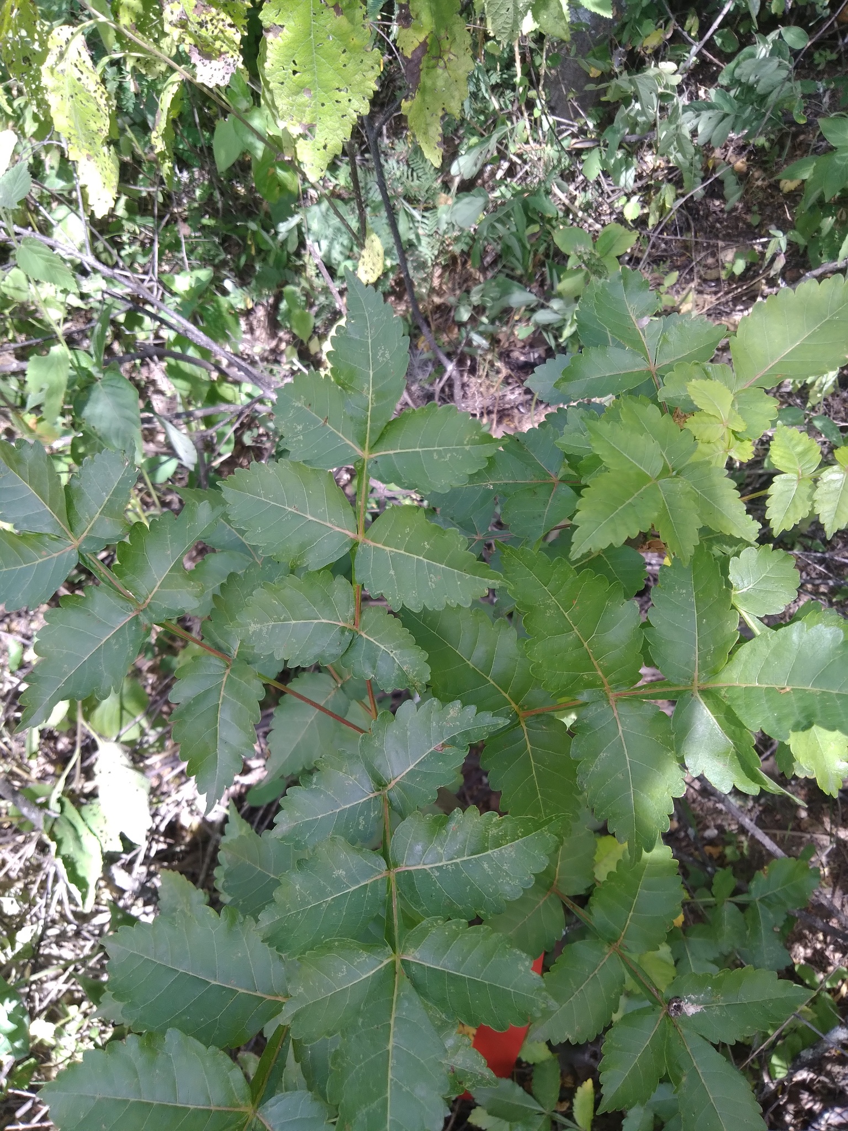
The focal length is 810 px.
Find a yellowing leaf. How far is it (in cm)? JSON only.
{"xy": [83, 115], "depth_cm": 42.5}
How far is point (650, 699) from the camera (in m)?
0.309
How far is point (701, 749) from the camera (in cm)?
29.0
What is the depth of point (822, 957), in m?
0.528
